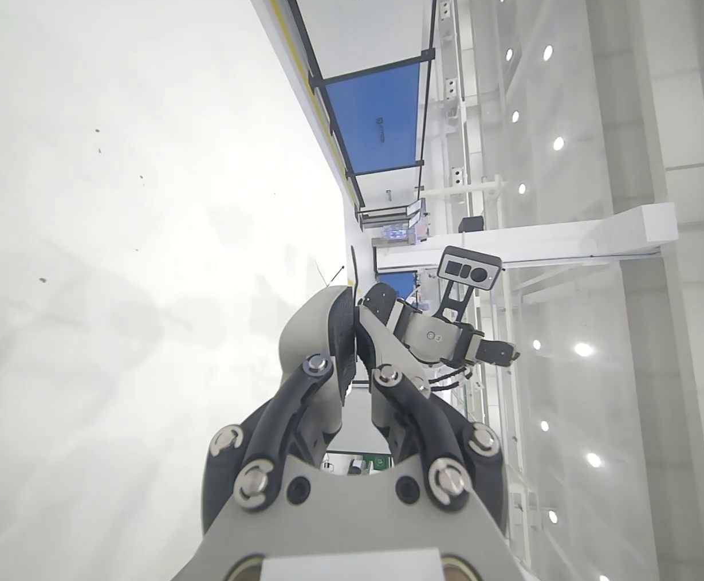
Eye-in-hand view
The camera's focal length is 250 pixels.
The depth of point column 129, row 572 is 15 cm.
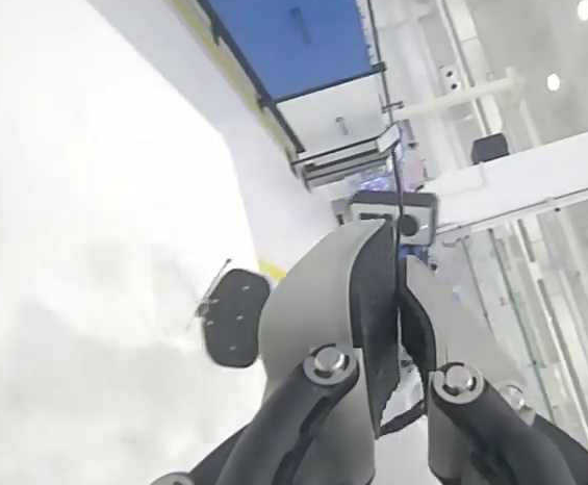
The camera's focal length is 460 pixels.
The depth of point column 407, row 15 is 427 cm.
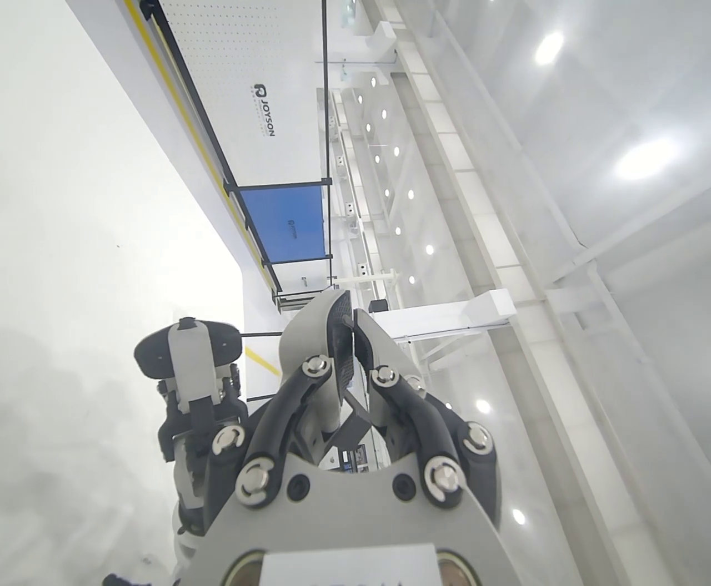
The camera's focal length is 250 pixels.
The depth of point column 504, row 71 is 319 cm.
